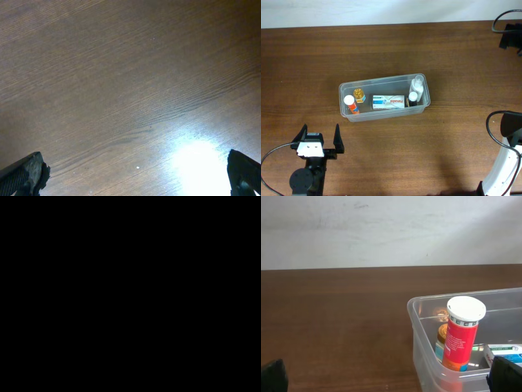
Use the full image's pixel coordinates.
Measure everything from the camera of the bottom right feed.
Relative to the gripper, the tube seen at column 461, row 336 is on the right.
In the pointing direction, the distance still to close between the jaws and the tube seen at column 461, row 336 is 87mm.
